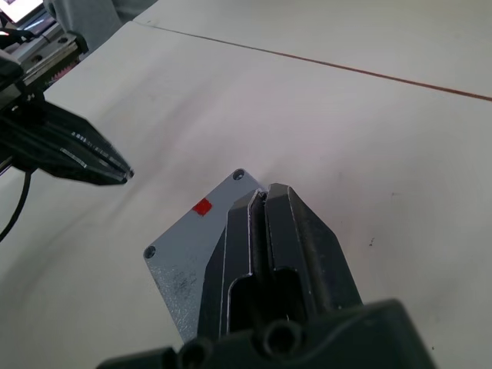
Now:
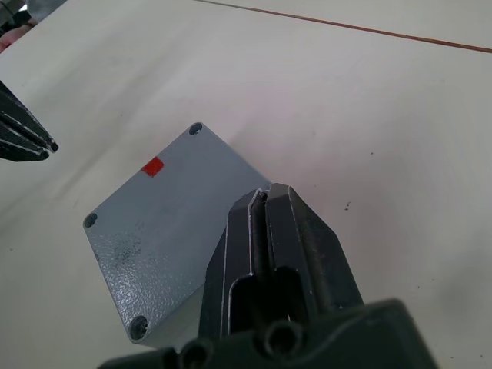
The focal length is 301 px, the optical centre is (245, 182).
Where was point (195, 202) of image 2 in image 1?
hidden
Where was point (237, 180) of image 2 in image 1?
hidden
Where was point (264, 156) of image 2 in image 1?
hidden
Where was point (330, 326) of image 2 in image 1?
on the gripper
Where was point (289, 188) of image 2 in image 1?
on the gripper
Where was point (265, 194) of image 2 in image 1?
on the gripper
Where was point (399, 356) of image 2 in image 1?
on the gripper
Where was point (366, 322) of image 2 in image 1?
on the gripper
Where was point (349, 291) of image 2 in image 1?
on the gripper
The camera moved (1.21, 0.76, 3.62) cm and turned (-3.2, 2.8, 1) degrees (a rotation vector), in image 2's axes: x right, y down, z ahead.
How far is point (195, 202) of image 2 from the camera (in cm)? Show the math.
In image 1: hidden, so can't triangulate
Estimated depth: about 12.0 cm
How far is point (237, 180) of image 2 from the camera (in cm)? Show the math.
In image 1: hidden, so can't triangulate
Estimated depth: about 12.1 cm
